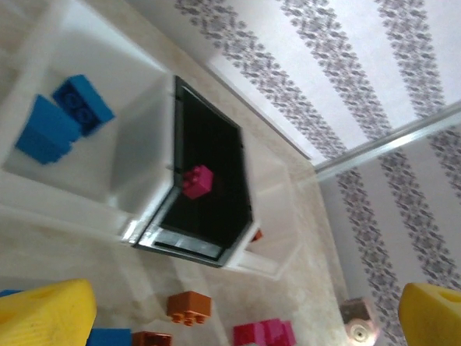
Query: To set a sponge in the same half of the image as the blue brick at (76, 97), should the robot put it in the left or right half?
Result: left
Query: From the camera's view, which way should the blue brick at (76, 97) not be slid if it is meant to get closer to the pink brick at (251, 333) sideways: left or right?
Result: left
